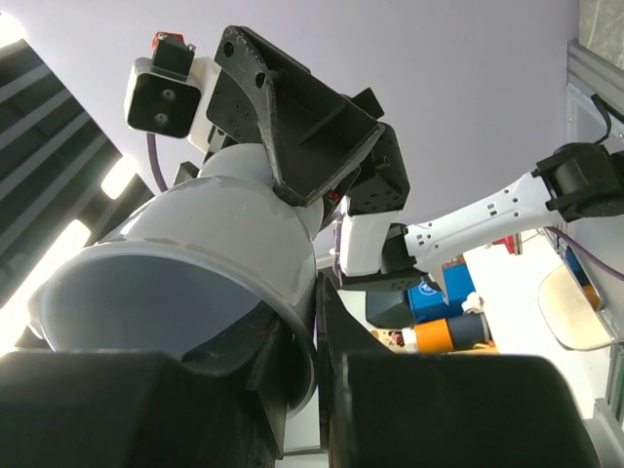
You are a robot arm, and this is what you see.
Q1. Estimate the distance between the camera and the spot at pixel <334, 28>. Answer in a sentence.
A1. The spot at pixel <334, 28> is at a depth of 0.62m.

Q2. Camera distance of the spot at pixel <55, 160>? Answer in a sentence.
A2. The camera is separated from the spot at pixel <55, 160> by 2.07m.

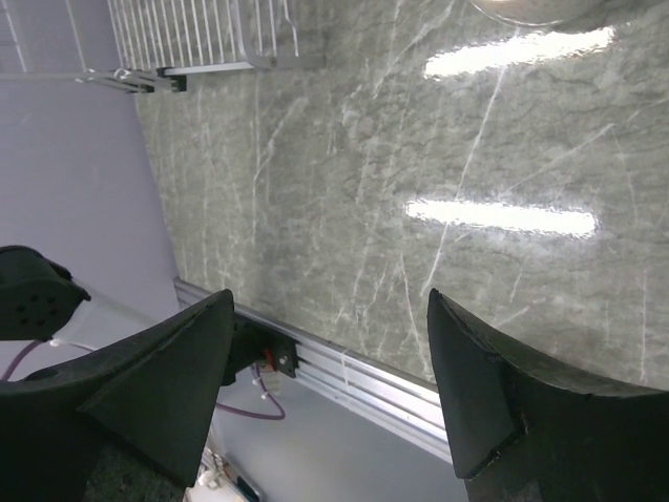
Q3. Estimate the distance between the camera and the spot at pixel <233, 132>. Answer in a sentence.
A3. The spot at pixel <233, 132> is at a depth of 0.57m.

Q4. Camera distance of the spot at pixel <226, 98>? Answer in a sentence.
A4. The camera is separated from the spot at pixel <226, 98> by 0.55m.

